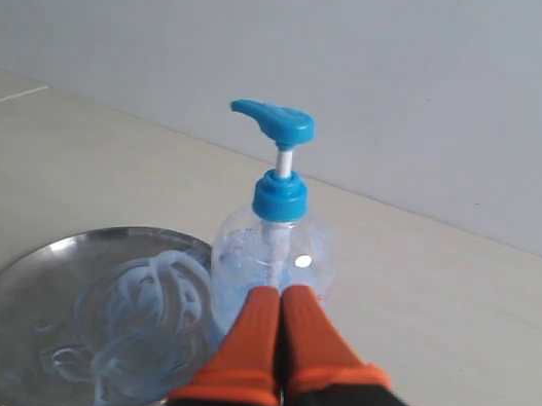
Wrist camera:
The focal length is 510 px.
Depth reading at the spot at <199, 268>?

57.9 centimeters

Depth reading at the spot at <513, 225>?

65.4 centimeters

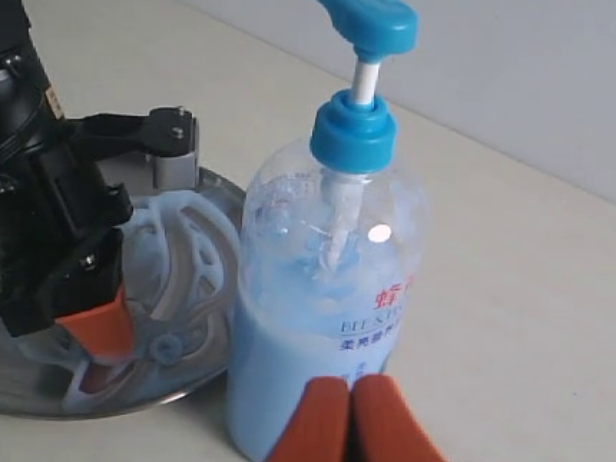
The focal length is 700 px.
Depth reading at the spot at <118, 263>?

38.7 centimeters

Depth reading at the spot at <224, 35>?

80.4 centimeters

